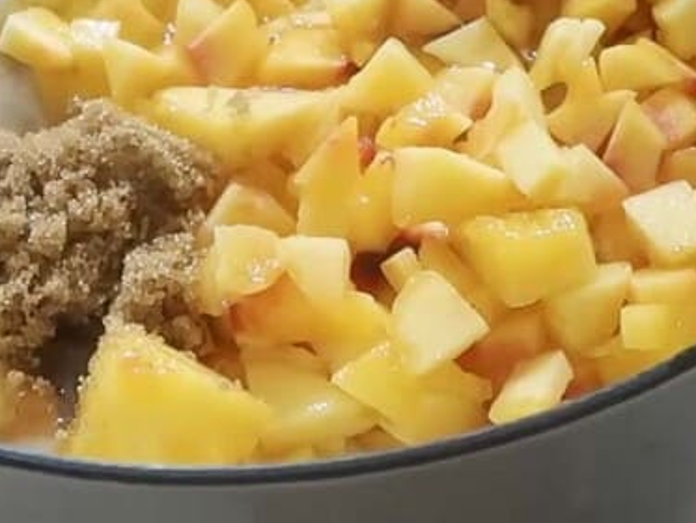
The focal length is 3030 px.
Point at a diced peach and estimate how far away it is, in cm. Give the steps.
Position in the image: (161, 406)
Edges: (83, 389), (265, 430)
Span in pixels = √((265 - 83)² + (430 - 389)²) = 187 px
Real span ≈ 3.0 cm
Distance from the camera = focal length × real span / span in pixels = 3030 × 3.0 / 187 = 48.6 cm
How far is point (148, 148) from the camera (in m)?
0.53
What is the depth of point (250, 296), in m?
0.51
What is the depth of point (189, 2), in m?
0.58
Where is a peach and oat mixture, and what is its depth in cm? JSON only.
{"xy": [336, 36], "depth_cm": 57.4}
